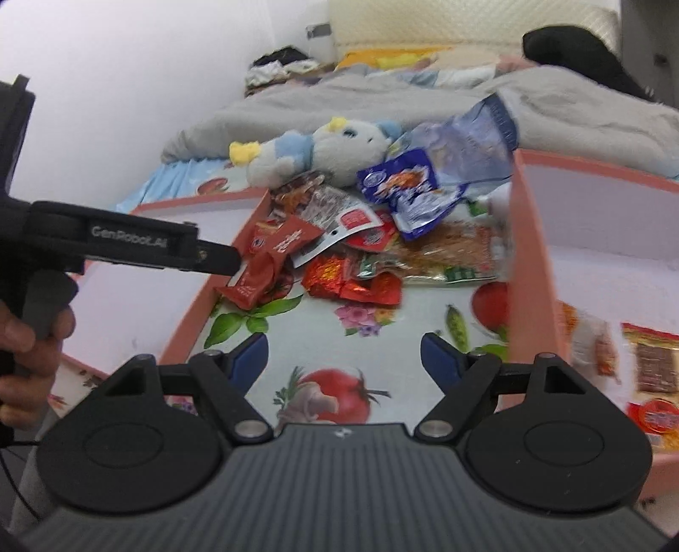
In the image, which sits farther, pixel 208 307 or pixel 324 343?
pixel 208 307

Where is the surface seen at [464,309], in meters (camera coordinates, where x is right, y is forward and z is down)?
(0.115, 0.284, 0.044)

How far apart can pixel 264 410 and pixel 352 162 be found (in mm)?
345

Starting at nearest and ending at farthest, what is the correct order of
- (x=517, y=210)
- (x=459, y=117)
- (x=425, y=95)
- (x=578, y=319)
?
(x=578, y=319)
(x=517, y=210)
(x=459, y=117)
(x=425, y=95)

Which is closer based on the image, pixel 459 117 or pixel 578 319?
pixel 578 319

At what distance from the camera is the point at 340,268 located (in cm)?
33.0

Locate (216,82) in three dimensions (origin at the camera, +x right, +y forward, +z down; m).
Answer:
(-0.690, 1.395, -0.977)

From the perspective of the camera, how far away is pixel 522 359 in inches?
6.96

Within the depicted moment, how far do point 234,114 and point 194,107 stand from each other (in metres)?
0.896

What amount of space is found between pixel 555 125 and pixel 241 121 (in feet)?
2.206

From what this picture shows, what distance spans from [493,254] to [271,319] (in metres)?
0.246

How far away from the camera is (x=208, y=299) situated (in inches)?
12.64

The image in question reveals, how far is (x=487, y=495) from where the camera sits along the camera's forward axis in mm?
37

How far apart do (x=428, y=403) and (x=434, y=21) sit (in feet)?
6.281

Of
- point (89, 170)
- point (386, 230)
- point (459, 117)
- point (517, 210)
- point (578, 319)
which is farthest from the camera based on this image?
point (89, 170)

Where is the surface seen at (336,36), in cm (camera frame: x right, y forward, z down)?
(-4.8, 159.0, -141.6)

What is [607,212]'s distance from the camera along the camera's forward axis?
0.266 m

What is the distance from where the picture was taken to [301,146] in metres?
0.460

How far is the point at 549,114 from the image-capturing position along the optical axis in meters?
0.558

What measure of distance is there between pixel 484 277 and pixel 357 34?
6.117 ft

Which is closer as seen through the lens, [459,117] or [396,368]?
[396,368]

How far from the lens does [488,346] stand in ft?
0.816

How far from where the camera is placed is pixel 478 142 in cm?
37.4
